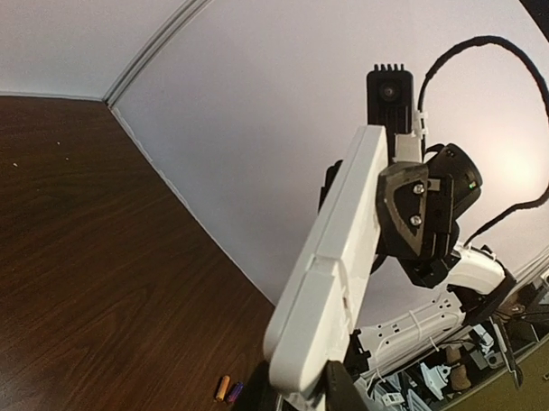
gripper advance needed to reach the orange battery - 18 cm
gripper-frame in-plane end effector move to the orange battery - 11 cm left / 29 cm down
